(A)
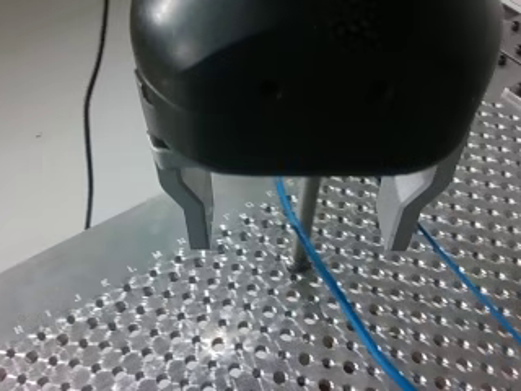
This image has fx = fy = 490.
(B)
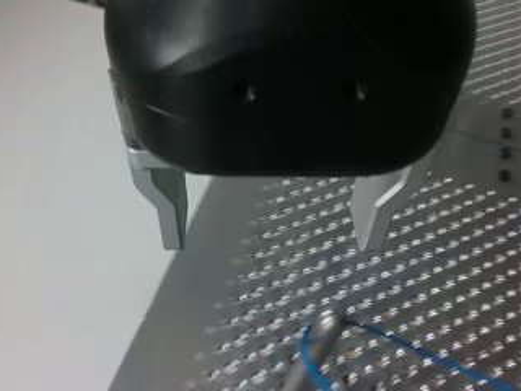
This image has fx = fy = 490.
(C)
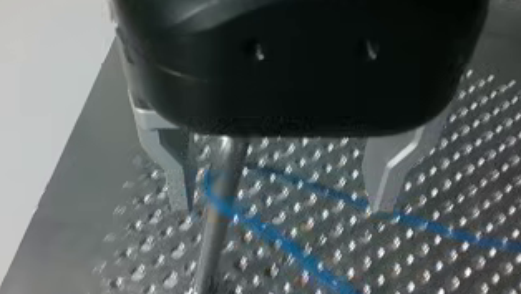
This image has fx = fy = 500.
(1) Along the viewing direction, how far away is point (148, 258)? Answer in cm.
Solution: 30.8 cm
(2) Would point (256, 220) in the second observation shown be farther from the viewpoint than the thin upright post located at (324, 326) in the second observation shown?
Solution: yes
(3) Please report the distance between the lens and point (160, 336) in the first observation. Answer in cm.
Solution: 32.1 cm
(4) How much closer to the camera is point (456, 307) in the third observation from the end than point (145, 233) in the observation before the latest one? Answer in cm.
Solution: 6.1 cm
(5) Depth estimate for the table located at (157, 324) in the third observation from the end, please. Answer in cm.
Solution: 32.6 cm
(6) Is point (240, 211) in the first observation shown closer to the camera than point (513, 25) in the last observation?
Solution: yes
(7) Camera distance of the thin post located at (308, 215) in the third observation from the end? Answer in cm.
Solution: 30.4 cm
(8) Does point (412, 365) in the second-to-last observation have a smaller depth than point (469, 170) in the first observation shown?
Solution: yes
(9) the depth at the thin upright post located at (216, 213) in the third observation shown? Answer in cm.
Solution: 21.6 cm
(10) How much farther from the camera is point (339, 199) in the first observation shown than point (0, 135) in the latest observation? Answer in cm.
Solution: 5.1 cm
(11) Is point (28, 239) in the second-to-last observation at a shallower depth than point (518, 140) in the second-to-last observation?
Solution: yes
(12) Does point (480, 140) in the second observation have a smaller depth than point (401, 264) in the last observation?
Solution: no
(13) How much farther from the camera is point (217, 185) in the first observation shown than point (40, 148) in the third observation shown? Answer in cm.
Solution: 5.9 cm
